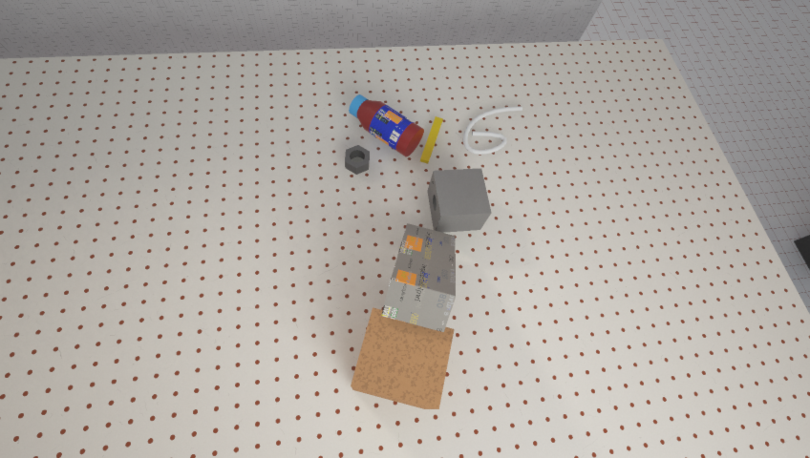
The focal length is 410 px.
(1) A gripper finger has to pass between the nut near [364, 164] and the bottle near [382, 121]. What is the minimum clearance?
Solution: 0.024m
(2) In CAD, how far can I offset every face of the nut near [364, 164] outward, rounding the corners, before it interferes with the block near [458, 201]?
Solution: 0.085m
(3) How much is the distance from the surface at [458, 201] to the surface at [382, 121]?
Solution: 0.153m
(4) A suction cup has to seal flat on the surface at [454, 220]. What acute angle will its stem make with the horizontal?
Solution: 0 deg
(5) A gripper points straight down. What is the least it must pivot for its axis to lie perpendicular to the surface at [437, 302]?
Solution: 47 deg
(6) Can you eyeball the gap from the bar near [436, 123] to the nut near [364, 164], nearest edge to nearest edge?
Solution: 0.070m
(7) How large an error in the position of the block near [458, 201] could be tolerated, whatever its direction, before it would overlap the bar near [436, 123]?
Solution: 0.042m
